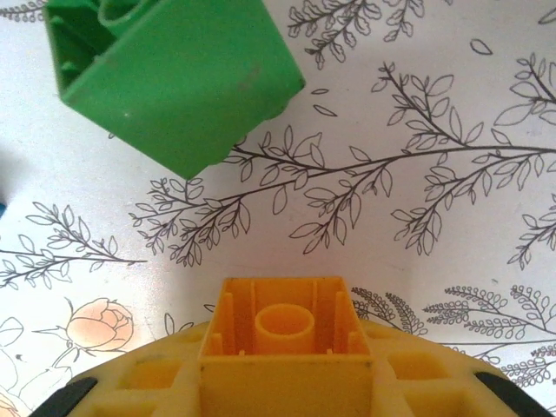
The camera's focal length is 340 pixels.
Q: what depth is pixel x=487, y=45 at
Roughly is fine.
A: Around 8 centimetres.
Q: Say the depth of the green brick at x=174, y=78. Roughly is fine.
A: Around 5 centimetres.
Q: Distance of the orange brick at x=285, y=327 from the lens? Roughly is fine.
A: Around 8 centimetres.
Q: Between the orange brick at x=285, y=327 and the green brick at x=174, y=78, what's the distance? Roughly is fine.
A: Around 6 centimetres.
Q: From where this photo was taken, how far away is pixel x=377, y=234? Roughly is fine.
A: Around 9 centimetres.
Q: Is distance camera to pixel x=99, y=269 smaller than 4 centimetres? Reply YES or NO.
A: NO.
